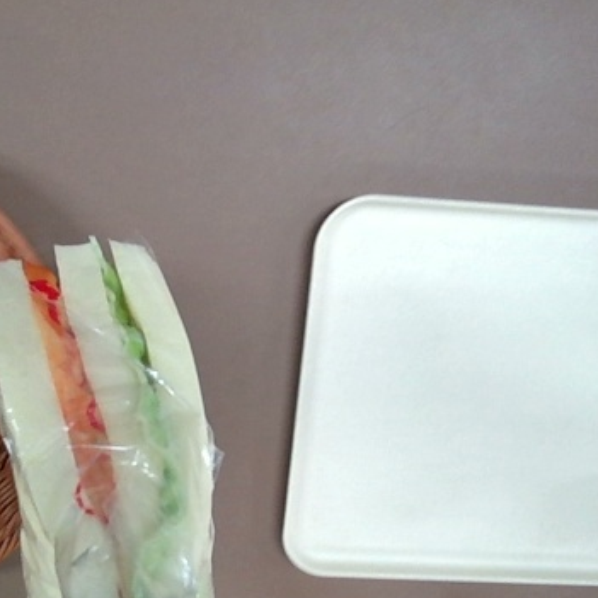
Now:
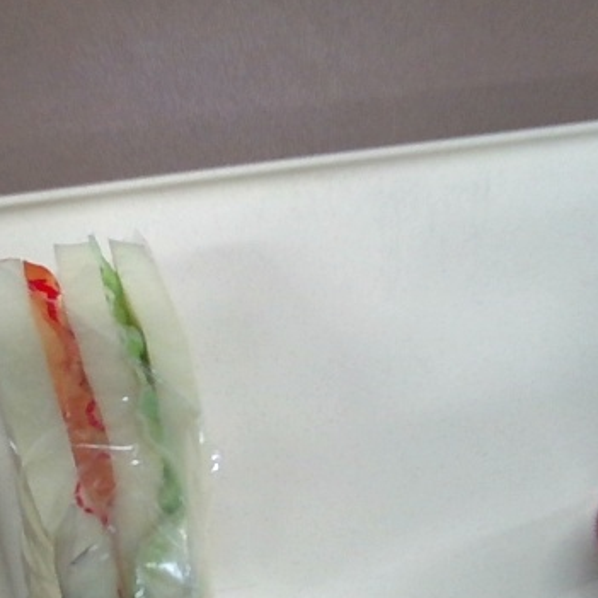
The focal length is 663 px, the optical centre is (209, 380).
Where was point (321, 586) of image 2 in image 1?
[489, 479]
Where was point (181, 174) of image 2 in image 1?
[484, 203]
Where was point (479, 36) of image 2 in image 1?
out of view
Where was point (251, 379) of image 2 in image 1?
[487, 336]
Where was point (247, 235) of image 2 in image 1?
[512, 248]
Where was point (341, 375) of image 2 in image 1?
[542, 346]
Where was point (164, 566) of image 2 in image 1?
moved
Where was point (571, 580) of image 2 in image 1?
out of view
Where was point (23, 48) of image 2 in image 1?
[415, 112]
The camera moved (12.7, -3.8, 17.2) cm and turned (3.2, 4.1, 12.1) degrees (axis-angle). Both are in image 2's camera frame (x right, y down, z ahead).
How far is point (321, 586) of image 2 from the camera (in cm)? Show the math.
Same point in image 1: (489, 479)
Lens distortion: small
Corrected for the turn = (489, 479) rotated by (-3.2, -4.1, -12.1) degrees = (455, 459)
Disparity in x = 455 - 321 = 134 px
Pixels from centre = 455 - 209 = 246 px
Depth = (focal length * move right - pixels from centre * move ahead) / disparity = (663 * 12.7 - 246 * 17.2) / 134 = (8420.1 - 4231.2) / 134 = 4188.9 / 134 = 31.3 cm
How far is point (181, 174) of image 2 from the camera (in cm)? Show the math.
Same point in image 1: (484, 203)
Lens distortion: small
Corrected for the turn = (484, 203) rotated by (-3.2, -4.1, -12.1) degrees = (389, 199)
Disparity in x = 389 - 181 = 208 px
Pixels from centre = 389 - 209 = 180 px
Depth = (focal length * move right - pixels from centre * move ahead) / disparity = (663 * 12.7 - 180 * 17.2) / 208 = (8420.1 - 3096) / 208 = 5324.1 / 208 = 25.6 cm
